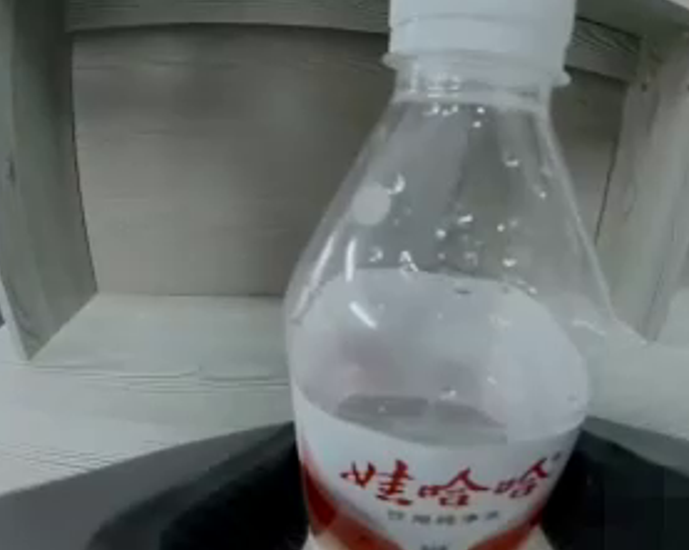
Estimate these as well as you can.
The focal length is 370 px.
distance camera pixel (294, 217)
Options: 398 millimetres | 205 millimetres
398 millimetres
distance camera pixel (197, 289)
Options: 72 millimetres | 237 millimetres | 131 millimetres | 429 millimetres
429 millimetres
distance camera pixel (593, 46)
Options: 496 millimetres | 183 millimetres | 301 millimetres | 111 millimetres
301 millimetres
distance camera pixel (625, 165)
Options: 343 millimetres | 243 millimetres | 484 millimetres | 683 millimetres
343 millimetres
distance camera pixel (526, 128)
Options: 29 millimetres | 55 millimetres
55 millimetres
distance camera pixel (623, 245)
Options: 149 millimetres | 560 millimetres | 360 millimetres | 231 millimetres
360 millimetres
